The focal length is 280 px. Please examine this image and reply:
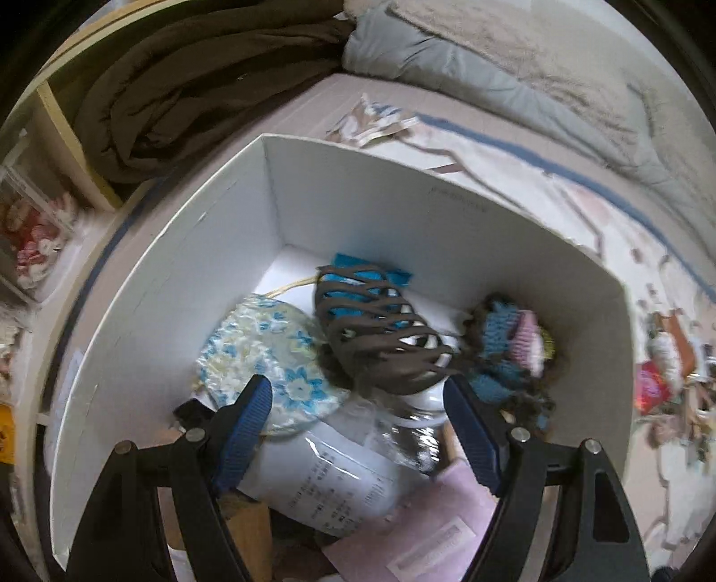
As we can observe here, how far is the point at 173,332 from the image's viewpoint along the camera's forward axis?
0.14m

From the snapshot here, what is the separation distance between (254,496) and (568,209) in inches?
17.16

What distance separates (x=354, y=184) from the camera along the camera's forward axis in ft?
0.51

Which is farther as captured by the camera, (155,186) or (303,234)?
(155,186)

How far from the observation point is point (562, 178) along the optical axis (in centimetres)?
27.7

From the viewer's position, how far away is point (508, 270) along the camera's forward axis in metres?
0.16

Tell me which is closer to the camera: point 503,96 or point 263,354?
point 263,354

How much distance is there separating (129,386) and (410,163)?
0.35m

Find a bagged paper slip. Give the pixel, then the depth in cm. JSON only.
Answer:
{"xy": [322, 484], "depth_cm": 12.4}

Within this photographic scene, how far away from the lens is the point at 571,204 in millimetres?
265

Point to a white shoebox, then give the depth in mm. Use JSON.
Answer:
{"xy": [358, 202], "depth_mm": 168}

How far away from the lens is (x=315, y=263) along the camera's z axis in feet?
0.77

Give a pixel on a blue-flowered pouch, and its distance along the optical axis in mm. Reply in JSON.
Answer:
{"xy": [264, 358], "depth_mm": 150}

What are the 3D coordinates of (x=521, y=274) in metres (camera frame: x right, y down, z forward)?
(0.109, -0.022, 0.157)

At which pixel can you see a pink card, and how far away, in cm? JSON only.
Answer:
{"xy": [425, 528], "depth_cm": 10.8}

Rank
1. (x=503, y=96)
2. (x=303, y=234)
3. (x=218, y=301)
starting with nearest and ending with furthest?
(x=218, y=301)
(x=303, y=234)
(x=503, y=96)

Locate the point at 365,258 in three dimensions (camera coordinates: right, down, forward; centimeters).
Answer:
(0.8, -3.9, 21.4)

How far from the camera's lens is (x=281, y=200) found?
190mm

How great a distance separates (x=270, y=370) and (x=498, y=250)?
153 mm

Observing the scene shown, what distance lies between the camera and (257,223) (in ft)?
0.60

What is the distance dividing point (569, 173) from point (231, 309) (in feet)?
1.57
